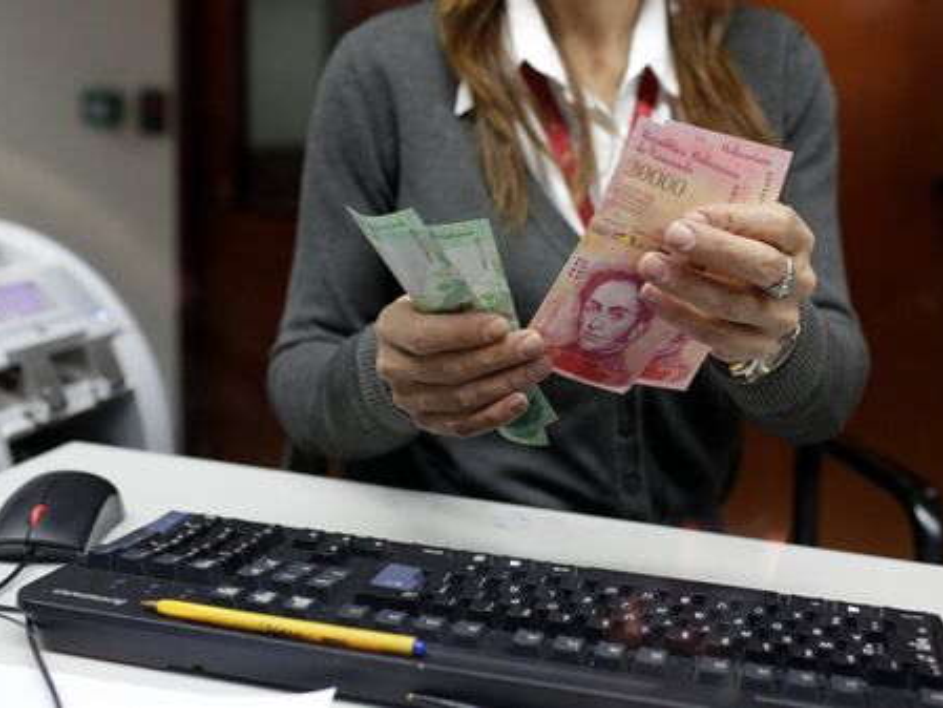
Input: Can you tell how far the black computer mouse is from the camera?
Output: That's 965 millimetres.
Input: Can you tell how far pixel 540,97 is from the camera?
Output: That's 1218 millimetres.
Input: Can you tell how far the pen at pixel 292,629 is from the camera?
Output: That's 830 millimetres.
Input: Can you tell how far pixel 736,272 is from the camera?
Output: That's 917 millimetres.
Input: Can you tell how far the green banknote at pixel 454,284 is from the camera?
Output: That's 924 millimetres.
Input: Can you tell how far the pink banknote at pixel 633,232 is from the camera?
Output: That's 924 millimetres.
